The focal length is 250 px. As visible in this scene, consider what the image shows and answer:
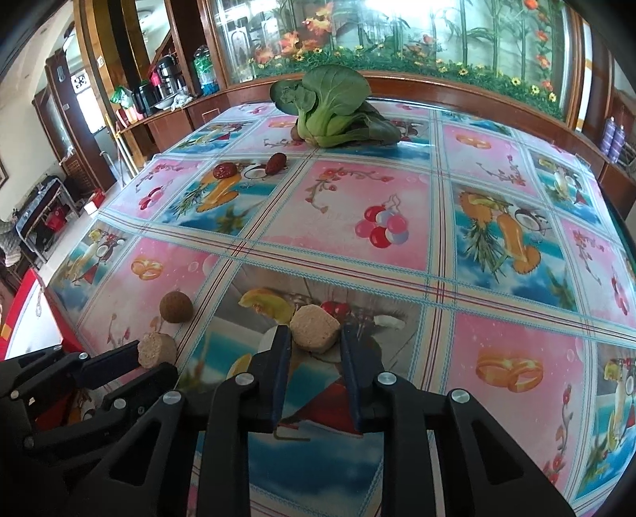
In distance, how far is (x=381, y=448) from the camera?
0.091m

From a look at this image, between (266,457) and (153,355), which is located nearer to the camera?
(266,457)

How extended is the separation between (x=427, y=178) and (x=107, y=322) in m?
0.326

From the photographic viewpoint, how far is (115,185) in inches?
91.33

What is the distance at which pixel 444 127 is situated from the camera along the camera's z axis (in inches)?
10.68

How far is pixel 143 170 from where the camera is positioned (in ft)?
1.028

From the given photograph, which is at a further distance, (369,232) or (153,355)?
(369,232)

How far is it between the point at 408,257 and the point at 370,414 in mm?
116

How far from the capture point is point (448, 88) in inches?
27.09

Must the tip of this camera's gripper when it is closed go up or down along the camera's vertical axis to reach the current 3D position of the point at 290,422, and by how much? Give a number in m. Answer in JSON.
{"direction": "down", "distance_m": 0.040}

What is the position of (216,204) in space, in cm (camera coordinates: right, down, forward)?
(-9.8, -6.4, 22.5)

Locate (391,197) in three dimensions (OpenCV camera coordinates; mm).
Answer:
(65, -61, 197)

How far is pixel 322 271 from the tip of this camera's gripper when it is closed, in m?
0.046

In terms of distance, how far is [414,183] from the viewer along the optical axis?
20.7 centimetres

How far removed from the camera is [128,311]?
15.8 centimetres

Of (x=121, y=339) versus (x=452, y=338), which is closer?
(x=452, y=338)

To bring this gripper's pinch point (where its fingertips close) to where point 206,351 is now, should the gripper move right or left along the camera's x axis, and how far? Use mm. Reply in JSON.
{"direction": "left", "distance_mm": 67}

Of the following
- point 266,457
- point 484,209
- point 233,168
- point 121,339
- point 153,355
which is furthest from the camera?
point 233,168

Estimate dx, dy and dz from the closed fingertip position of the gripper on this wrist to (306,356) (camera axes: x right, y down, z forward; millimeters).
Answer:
(-6, 10, -4)

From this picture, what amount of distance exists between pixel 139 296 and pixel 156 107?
1502mm

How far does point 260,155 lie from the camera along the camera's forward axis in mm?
280

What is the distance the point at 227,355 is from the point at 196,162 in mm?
292

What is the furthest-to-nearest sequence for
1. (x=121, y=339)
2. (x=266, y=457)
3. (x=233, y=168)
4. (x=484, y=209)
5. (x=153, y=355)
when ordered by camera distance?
(x=233, y=168), (x=484, y=209), (x=121, y=339), (x=153, y=355), (x=266, y=457)

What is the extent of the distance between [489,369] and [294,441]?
0.364 feet

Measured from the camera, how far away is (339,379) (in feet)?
0.381

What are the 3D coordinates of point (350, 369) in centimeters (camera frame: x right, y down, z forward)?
(1.3, 3.7, 8.4)

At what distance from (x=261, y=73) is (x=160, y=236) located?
1197 millimetres
